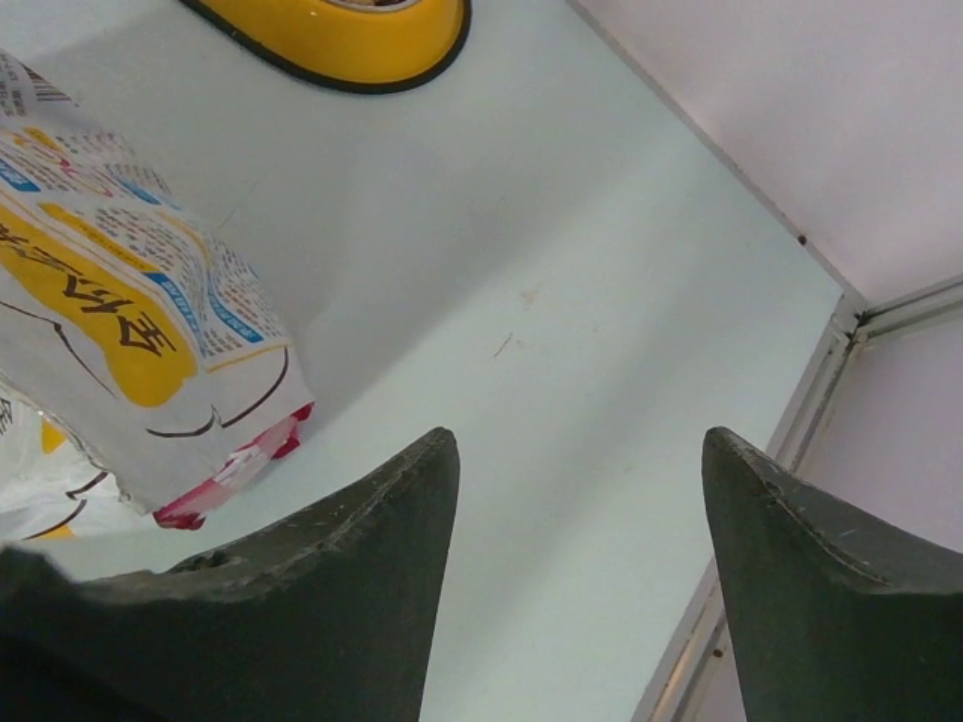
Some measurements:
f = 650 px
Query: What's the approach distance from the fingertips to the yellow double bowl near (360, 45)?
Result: Approx. 15.9 in.
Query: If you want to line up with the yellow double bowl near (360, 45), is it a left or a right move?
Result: Easy: left.
